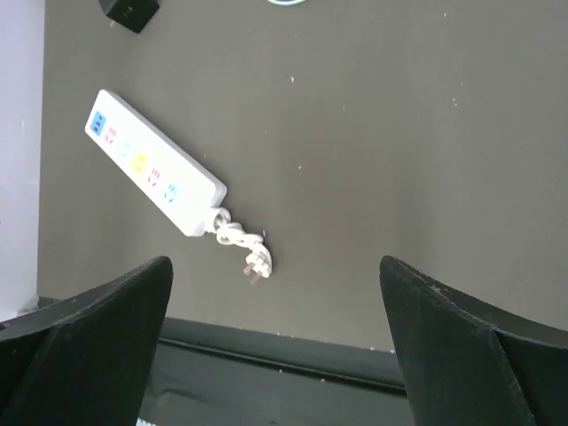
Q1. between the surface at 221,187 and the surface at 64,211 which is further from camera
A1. the surface at 64,211

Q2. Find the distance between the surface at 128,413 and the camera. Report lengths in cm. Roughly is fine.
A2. about 11 centimeters

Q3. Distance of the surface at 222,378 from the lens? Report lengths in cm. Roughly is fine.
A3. about 44 centimeters

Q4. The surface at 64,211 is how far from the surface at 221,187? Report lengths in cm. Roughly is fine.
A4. about 40 centimeters

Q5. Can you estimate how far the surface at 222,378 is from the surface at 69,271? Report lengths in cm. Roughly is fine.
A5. about 39 centimeters

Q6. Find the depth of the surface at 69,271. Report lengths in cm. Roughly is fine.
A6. about 63 centimeters

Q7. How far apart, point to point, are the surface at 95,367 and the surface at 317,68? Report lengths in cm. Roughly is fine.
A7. about 38 centimeters

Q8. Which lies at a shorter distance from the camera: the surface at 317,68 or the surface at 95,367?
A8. the surface at 95,367

